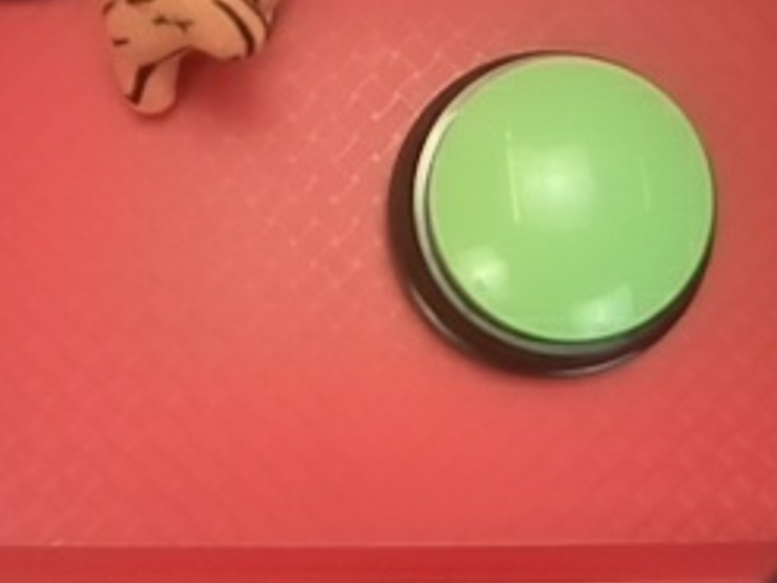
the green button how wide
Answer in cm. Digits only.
7.3
